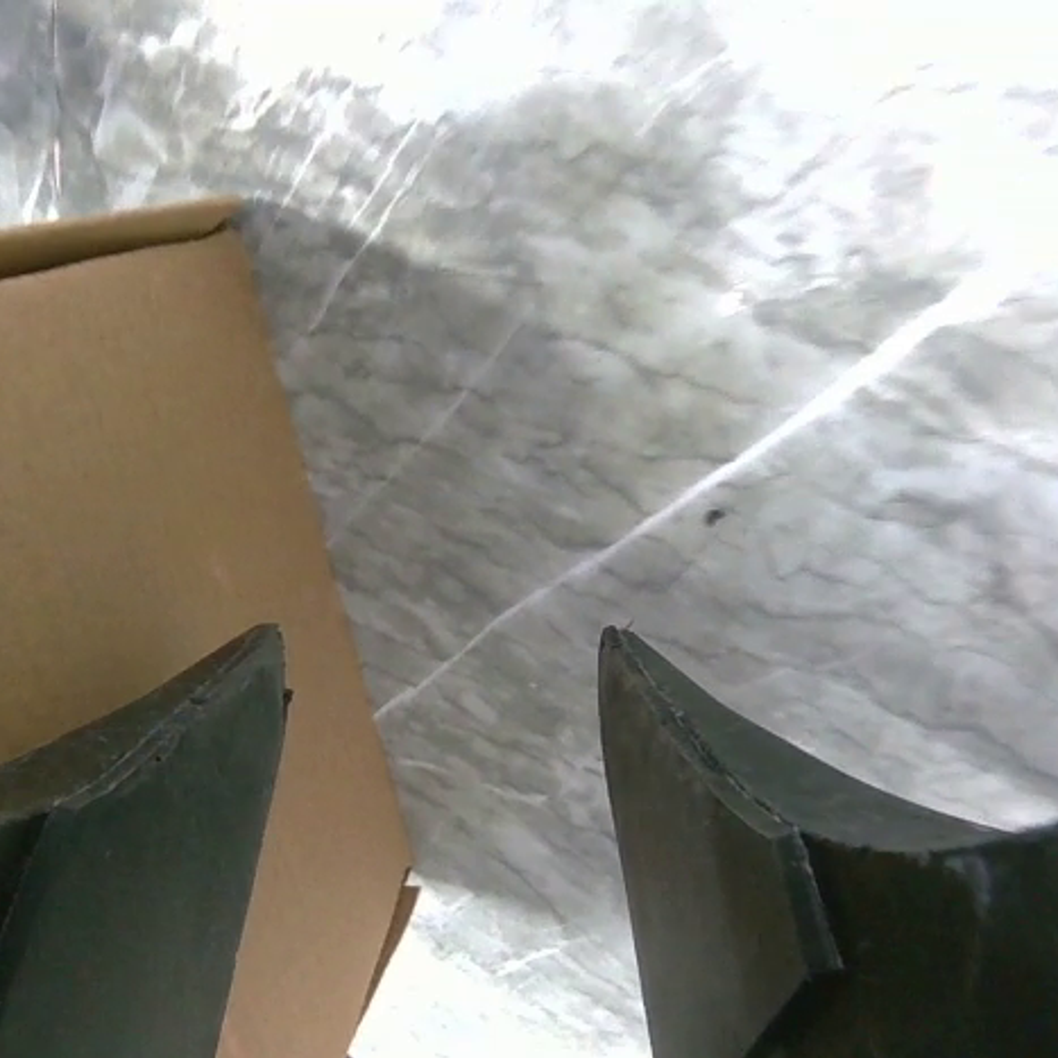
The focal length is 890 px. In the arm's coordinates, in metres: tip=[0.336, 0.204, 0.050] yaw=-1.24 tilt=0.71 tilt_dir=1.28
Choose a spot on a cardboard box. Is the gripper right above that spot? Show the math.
Cardboard box: at (16, 481)
Going straight down, the gripper lands at: (552, 560)
Error right in the picture ≈ -0.042 m
Error up in the picture ≈ 0.035 m
Picture right, in the arm's axes = (cos(yaw), sin(yaw)) = (cos(-1.24), sin(-1.24)) = (0.325, -0.946)
Picture up, in the arm's axes = (-sin(yaw), cos(yaw)) = (0.946, 0.325)
Move = error right * picture right + error up * picture up = -0.042 * (0.325, -0.946) + 0.035 * (0.946, 0.325) = (0.019, 0.051) m
Target = tip + move = (0.336, 0.204) + (0.019, 0.051) = (0.355, 0.255) m
Distance to move = sqrt(0.019^2 + 0.051^2) = 0.054 m
Lined up (within 0.02 m)? 0.054 >= 0.02, so no
